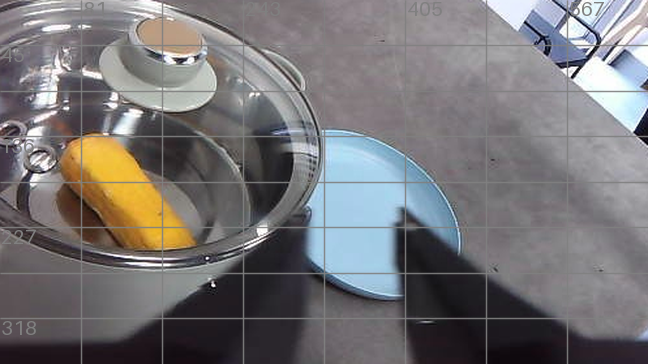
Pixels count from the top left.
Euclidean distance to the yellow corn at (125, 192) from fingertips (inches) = 12
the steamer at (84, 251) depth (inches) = 11
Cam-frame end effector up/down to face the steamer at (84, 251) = down
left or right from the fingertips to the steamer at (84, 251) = left
